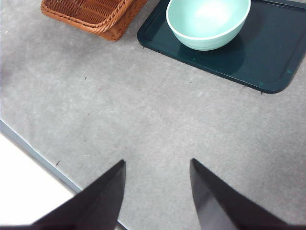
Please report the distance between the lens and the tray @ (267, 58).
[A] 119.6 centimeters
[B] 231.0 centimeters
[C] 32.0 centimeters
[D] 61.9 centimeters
C

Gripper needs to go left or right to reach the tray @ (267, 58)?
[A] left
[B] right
B

